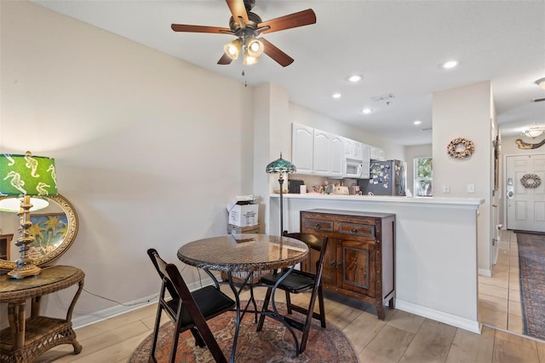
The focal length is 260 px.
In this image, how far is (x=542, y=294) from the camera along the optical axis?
2.89m

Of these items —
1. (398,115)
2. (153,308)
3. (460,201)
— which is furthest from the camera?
(398,115)

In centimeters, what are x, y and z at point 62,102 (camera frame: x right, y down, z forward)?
(-173, -65, 215)

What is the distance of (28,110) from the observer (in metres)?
2.00

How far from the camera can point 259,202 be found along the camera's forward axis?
3547 millimetres

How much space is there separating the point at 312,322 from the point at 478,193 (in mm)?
2921

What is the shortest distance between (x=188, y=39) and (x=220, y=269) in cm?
217

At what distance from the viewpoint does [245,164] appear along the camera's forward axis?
140 inches

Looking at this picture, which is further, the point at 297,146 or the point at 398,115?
the point at 398,115

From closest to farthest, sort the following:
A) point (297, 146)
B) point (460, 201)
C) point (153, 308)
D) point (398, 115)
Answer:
1. point (460, 201)
2. point (153, 308)
3. point (297, 146)
4. point (398, 115)

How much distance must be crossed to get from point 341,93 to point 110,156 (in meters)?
3.13

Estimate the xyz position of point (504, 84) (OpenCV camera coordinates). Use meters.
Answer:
(3.11, -1.29, 3.48)

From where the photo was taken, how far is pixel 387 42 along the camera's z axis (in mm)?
2480

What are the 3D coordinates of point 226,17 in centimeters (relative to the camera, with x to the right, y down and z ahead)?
(-39, -137, 217)

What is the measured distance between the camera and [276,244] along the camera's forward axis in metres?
1.99

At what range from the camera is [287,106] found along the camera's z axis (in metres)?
3.78

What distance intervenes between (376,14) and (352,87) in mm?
1580

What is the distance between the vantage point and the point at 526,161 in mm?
6695

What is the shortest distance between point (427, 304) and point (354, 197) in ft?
3.90

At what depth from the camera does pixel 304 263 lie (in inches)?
112

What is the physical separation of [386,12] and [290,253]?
6.58 feet

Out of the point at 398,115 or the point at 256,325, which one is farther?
the point at 398,115
